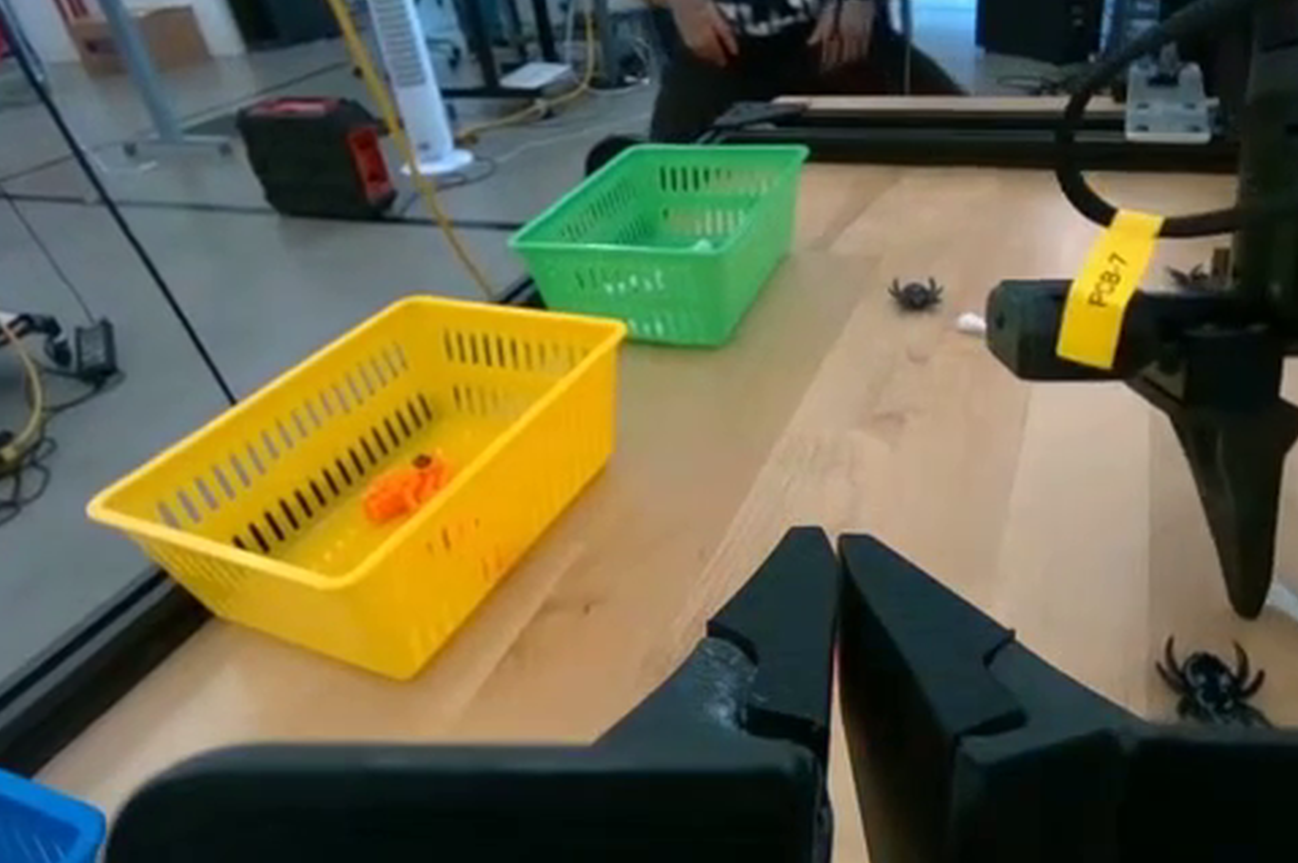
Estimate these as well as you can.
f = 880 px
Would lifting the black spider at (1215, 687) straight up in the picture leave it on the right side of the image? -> Yes
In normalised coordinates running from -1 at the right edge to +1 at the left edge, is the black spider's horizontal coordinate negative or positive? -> Negative
